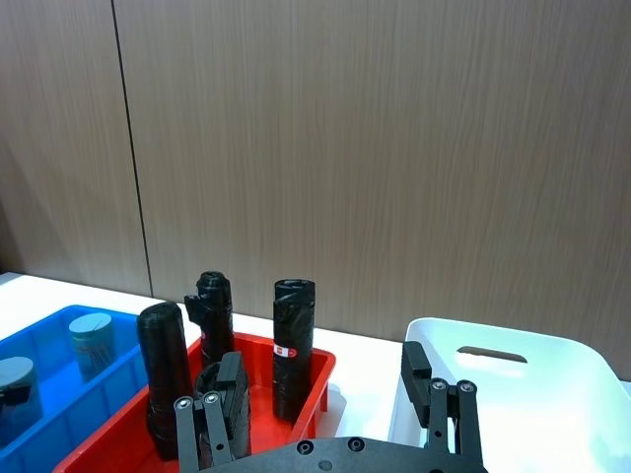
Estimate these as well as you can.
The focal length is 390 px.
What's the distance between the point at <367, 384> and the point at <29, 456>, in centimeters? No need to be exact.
roughly 37 centimeters
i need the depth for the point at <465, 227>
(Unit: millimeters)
roughly 535 millimeters
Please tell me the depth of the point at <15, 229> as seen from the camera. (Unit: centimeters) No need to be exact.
roughly 80 centimeters
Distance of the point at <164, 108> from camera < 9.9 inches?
no
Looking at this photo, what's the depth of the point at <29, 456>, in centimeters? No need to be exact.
roughly 34 centimeters
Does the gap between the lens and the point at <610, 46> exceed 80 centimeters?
no
